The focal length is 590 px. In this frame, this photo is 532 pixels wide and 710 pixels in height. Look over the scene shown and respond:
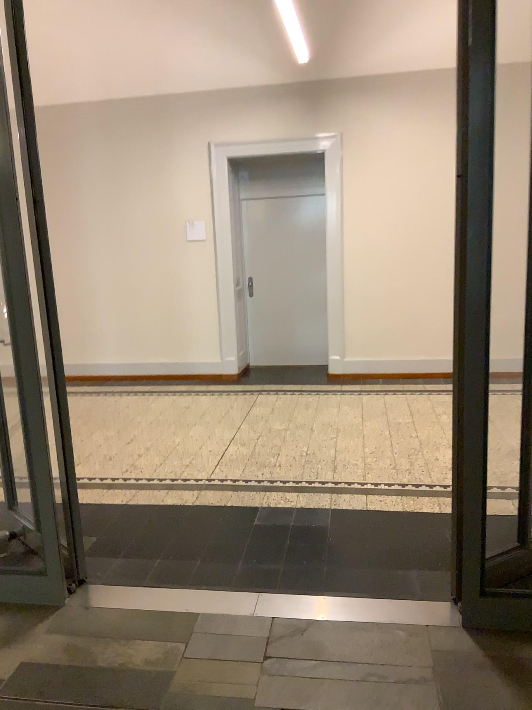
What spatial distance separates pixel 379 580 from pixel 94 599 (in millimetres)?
1228

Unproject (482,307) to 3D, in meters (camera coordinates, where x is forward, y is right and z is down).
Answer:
(2.04, 0.75, -0.14)

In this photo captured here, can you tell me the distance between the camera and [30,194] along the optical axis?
2258mm

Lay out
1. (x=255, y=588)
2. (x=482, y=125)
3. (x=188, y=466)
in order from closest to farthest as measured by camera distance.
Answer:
(x=482, y=125) → (x=255, y=588) → (x=188, y=466)

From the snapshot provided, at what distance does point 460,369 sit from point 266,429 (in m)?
2.69

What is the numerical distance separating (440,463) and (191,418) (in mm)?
2096

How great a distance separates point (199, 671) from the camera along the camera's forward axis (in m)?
2.08

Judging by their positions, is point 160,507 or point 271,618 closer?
point 271,618

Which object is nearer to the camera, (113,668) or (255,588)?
(113,668)

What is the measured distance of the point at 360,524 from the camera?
3094 millimetres

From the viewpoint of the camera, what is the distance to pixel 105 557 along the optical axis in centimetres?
283

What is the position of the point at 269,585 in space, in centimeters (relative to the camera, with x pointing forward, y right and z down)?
(257, 2, 103)

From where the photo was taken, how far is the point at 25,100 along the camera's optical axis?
7.34ft

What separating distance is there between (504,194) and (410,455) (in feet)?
6.06

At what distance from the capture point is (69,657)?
7.19ft

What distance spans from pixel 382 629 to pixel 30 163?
2.22 meters

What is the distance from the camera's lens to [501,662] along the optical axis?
2076 millimetres

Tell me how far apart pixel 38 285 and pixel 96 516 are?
1.51 metres

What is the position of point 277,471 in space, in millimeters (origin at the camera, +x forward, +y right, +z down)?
(3846, 80, 808)

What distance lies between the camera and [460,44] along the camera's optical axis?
6.57 ft

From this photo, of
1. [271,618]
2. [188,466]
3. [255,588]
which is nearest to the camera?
[271,618]

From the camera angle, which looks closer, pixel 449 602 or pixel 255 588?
pixel 449 602

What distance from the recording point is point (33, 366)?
2402 millimetres
